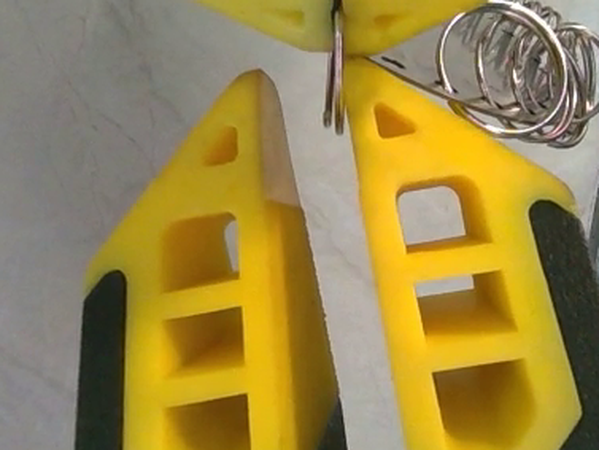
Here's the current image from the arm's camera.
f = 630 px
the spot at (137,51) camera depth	28 cm.
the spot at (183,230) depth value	9 cm.
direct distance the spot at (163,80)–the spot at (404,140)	22 cm.
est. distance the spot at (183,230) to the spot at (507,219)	4 cm.
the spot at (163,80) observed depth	28 cm.
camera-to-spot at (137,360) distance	8 cm.
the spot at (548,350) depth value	7 cm.
